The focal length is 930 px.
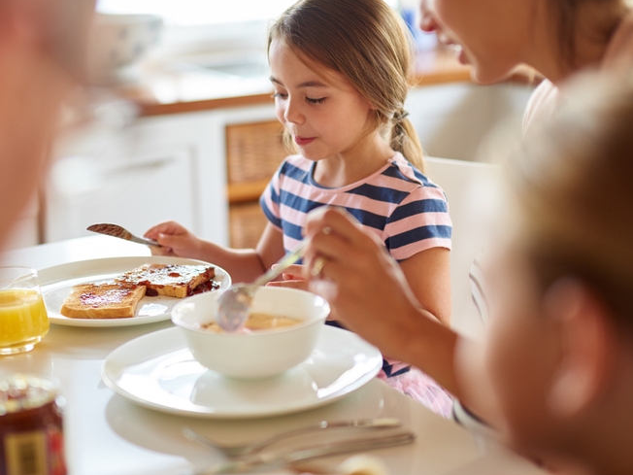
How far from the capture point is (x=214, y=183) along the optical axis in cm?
306

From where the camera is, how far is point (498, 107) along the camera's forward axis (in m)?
3.63

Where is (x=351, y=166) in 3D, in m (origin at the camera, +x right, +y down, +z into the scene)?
(0.07, -0.14, 1.90)

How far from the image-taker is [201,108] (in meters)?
2.97

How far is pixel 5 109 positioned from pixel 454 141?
331 centimetres

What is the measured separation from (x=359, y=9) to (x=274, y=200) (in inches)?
18.0

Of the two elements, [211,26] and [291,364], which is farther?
[211,26]

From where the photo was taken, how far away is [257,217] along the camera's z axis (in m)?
3.23

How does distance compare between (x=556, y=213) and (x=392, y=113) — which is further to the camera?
(x=392, y=113)

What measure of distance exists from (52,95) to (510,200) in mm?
384

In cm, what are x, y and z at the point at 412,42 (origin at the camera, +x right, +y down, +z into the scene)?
(22, -45, 217)

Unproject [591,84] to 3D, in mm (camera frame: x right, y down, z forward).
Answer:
(217, -121, 751)

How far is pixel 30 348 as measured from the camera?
4.25 ft

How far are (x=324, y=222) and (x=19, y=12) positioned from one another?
78 centimetres

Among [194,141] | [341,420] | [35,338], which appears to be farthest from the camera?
[194,141]

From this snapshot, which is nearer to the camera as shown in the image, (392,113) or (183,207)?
(392,113)

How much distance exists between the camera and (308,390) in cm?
112

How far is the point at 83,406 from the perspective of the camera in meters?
1.10

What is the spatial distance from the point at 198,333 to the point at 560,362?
54 cm

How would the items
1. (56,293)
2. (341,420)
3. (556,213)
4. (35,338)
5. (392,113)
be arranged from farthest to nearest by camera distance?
1. (392,113)
2. (56,293)
3. (35,338)
4. (341,420)
5. (556,213)

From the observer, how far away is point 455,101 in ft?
11.8

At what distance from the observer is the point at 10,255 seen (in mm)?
1734

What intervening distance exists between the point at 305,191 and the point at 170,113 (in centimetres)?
111
